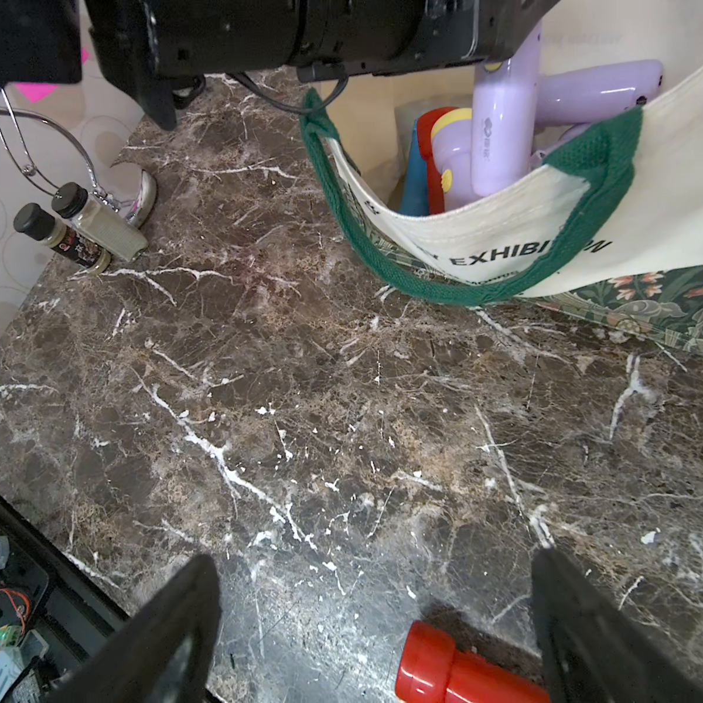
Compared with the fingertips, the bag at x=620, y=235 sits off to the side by 5.3 in to the right.
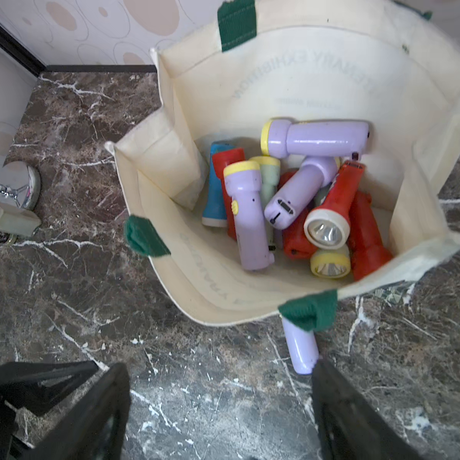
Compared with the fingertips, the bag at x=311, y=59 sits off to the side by 3.5 in to the right.
